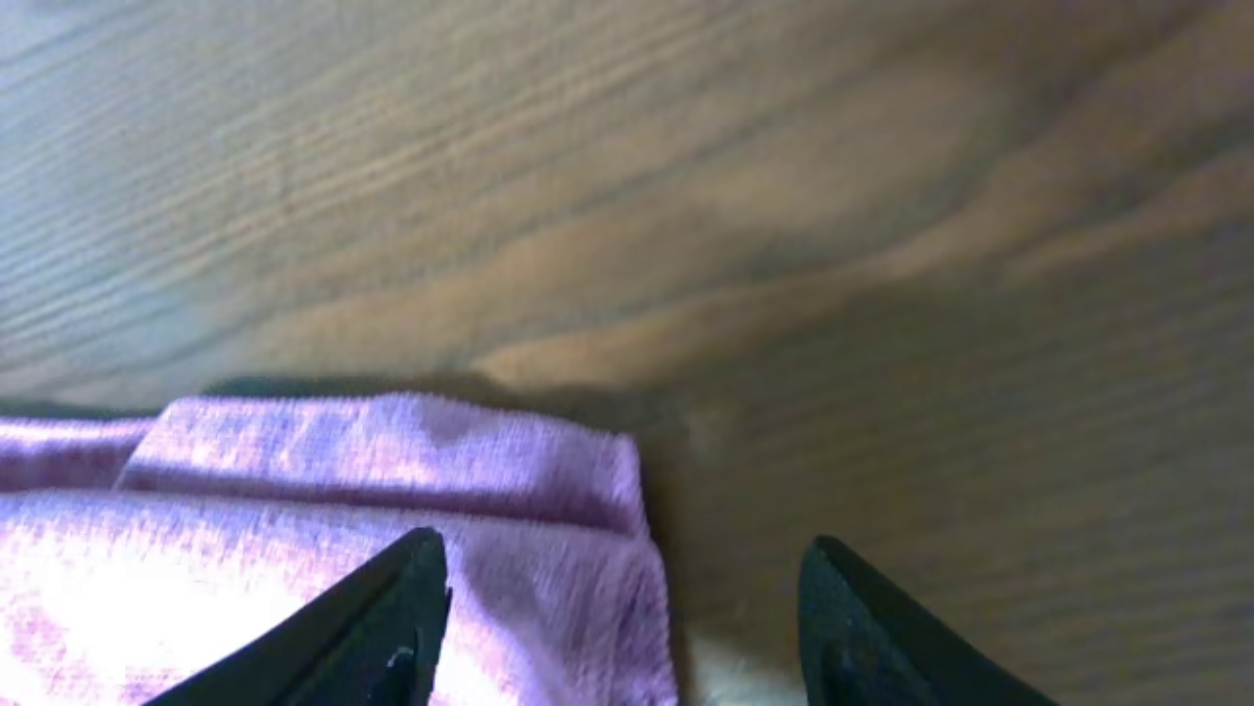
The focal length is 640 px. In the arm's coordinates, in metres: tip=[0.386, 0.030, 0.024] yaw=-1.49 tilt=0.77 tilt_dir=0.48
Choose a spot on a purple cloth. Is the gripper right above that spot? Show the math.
Purple cloth: at (189, 518)
Going straight down, the gripper lands at: (671, 571)
Gap right in the picture ≈ -0.105 m
Gap up in the picture ≈ 0.008 m
Picture right, in the arm's axes = (cos(yaw), sin(yaw)) = (cos(-1.49), sin(-1.49)) = (0.081, -0.997)
Picture up, in the arm's axes = (-sin(yaw), cos(yaw)) = (0.997, 0.081)
Move = gap right × picture right + gap up × picture up = -0.105 × (0.081, -0.997) + 0.008 × (0.997, 0.081) = (-0.001, 0.105) m
New position = tip + move = (0.386, 0.030) + (-0.001, 0.105) = (0.385, 0.135) m
Length of the move = √((-0.001)² + 0.105²) = 0.105 m
Lined up (within 0.02 m)? 0.105 ≥ 0.02, so no
